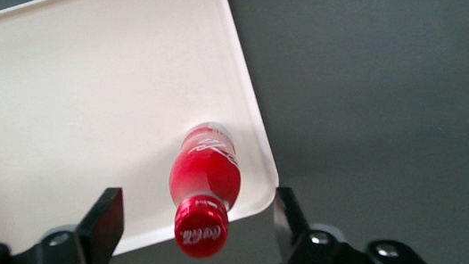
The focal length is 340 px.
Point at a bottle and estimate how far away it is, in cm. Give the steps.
Location: (205, 173)
Edges: (169, 189), (239, 189)
Size in pixels = 239 − 169 = 70 px
Actual size ≈ 4.4 cm
Distance = focal length × actual size / size in pixels = 340 × 4.4 / 70 = 21.4 cm
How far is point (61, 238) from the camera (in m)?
0.105
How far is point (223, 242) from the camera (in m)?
0.166
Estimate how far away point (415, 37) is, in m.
0.360
